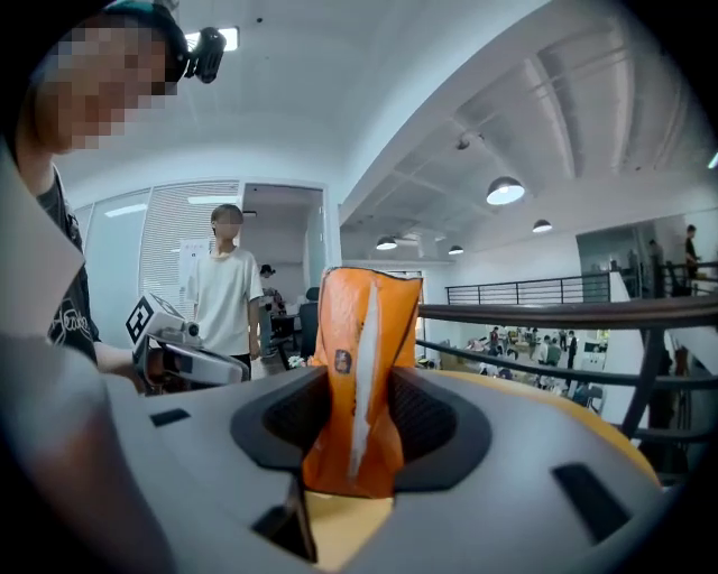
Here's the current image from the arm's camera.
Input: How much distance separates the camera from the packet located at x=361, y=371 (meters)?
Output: 0.100 m
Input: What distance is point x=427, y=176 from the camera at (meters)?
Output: 2.967 m
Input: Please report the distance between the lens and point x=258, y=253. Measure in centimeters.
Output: 340.5 cm
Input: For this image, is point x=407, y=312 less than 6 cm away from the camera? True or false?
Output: False
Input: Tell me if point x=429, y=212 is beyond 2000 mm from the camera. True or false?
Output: True
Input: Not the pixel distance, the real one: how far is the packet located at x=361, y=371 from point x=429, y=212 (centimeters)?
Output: 505.7 cm
